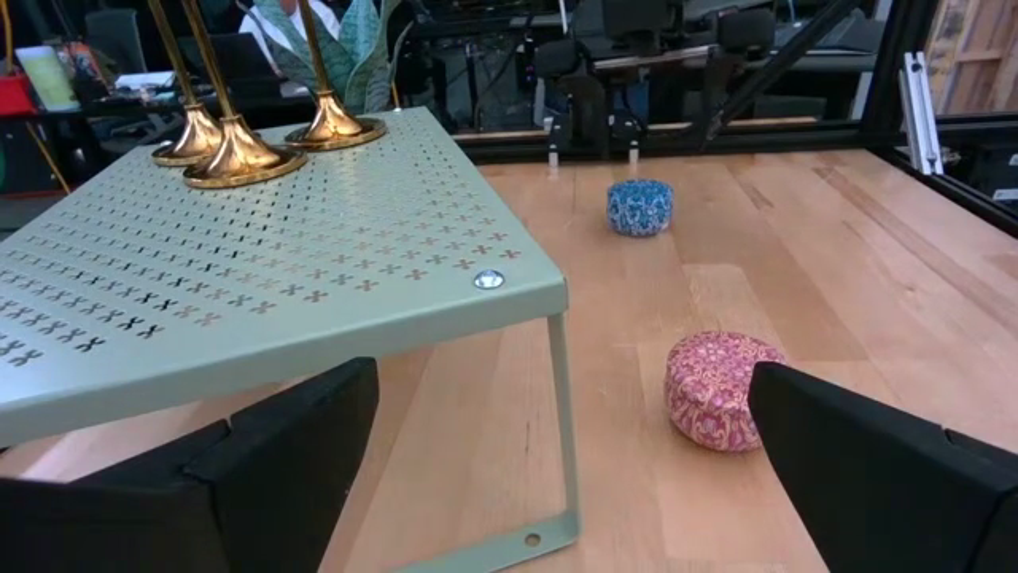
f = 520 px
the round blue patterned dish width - 60 mm
